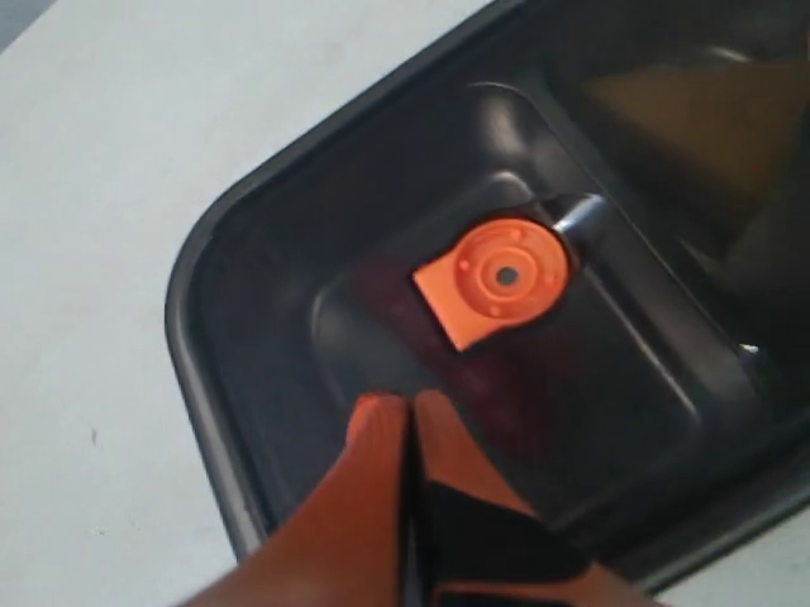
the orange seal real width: 36 millimeters
